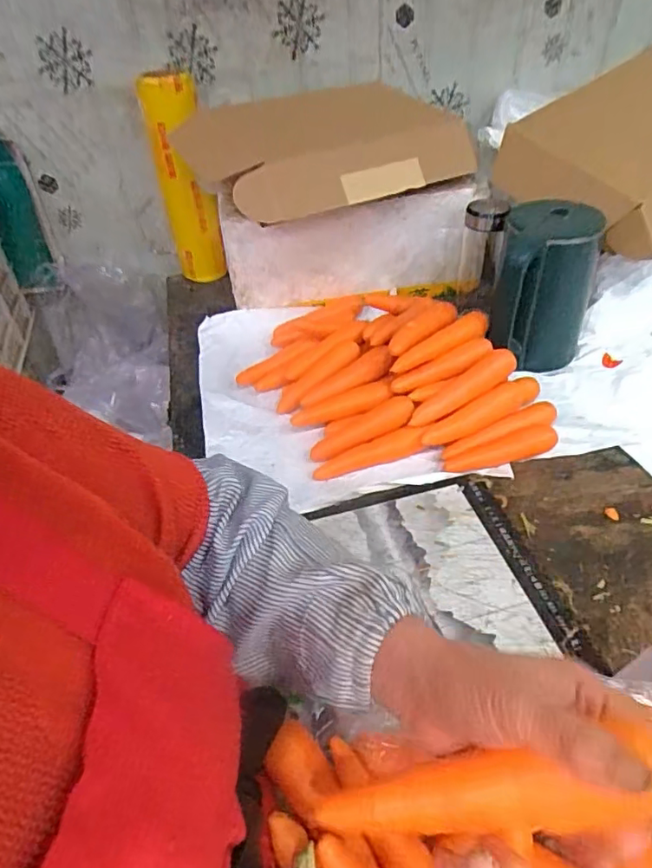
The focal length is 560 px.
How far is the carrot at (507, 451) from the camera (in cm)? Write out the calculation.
Opposite edges: (443, 470), (557, 433)
Actual size ≈ 15.5 cm
Size in the image = √((557 − 443)² + (470 − 433)²) = 120 px
Distance = focal length × actual size ÷ size in the image = 560 × 15.5 ÷ 120 = 72.3 cm
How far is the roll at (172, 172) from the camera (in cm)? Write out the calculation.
Opposite edges: (161, 71), (201, 283)
Actual size ≈ 40.1 cm
Size in the image = √((201 − 161)² + (283 − 71)²) = 216 px
Distance = focal length × actual size ÷ size in the image = 560 × 40.1 ÷ 216 = 104.0 cm
